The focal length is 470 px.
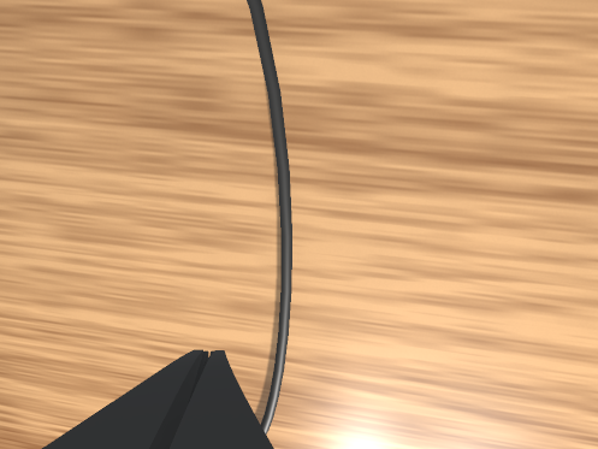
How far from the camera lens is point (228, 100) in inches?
7.85

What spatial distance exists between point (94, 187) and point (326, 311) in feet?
0.421

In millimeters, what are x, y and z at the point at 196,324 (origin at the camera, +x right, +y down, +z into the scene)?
(-54, 53, 242)

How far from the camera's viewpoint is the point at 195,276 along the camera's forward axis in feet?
0.762

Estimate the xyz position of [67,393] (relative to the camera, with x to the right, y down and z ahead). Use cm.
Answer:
(-14.0, 10.2, 27.4)

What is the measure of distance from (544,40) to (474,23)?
0.026 metres

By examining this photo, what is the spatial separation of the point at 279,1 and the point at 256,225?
9.5cm

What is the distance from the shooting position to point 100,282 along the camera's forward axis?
0.242 metres

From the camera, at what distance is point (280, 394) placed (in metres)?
0.250

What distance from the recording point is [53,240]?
0.237 m

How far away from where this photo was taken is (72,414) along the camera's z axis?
28.0 centimetres

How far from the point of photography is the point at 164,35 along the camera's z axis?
194 mm

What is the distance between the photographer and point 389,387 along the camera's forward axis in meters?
0.238

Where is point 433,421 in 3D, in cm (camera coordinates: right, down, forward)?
(6.9, 10.2, 24.1)

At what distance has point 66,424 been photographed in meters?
0.283
